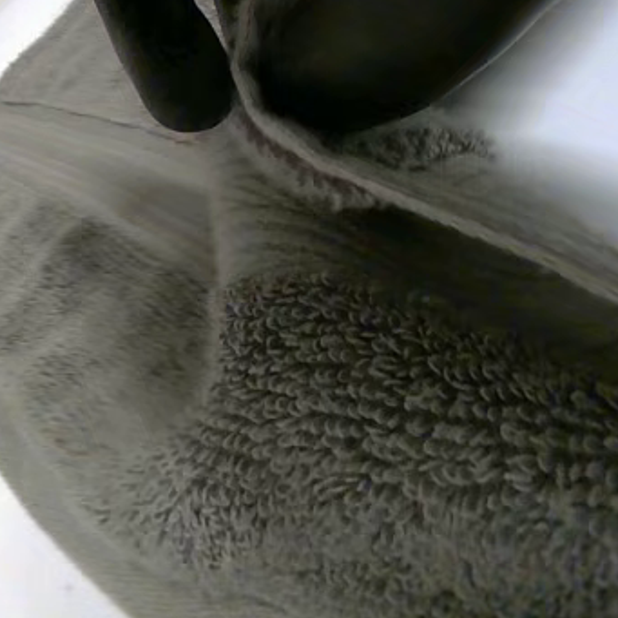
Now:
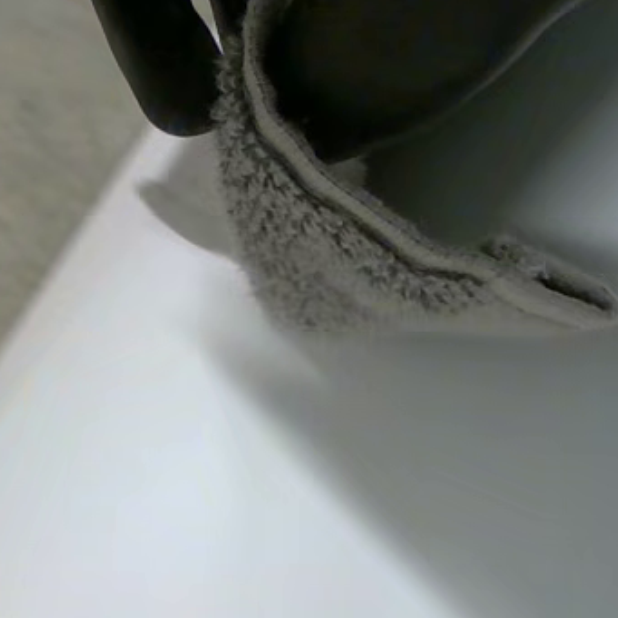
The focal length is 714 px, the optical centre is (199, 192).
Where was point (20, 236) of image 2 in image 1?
out of view
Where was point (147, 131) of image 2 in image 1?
out of view
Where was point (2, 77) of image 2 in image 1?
out of view
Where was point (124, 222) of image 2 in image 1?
out of view
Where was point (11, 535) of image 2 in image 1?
out of view
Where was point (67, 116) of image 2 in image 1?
out of view
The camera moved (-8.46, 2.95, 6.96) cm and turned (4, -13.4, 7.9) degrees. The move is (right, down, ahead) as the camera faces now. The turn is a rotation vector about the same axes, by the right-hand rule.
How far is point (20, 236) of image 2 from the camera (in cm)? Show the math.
Same point in image 1: out of view, so can't triangulate
Depth by eye ≈ 62.0 cm
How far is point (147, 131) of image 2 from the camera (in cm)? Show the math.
Same point in image 1: out of view, so can't triangulate
Depth by eye ≈ 64.6 cm
